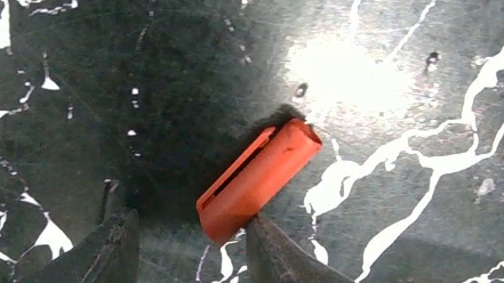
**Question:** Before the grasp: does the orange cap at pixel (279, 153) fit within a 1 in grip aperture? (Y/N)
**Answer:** Y

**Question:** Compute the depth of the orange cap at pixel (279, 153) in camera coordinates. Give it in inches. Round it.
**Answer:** 5

